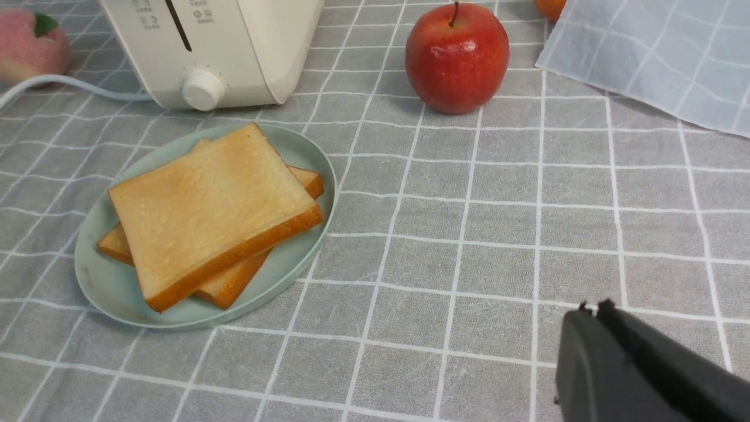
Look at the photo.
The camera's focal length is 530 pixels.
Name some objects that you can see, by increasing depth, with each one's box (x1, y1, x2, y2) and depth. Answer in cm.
toasted bread slice: [98, 139, 323, 310]; 33.3 cm
gray checkered tablecloth: [0, 0, 750, 422]; 33.4 cm
toasted bread slice: [108, 123, 323, 313]; 35.0 cm
light green plate: [74, 124, 338, 330]; 36.8 cm
red apple: [405, 2, 510, 114]; 39.0 cm
white toaster: [100, 0, 324, 111]; 41.9 cm
white cloth: [536, 0, 750, 137]; 42.3 cm
red apple: [0, 9, 70, 84]; 52.7 cm

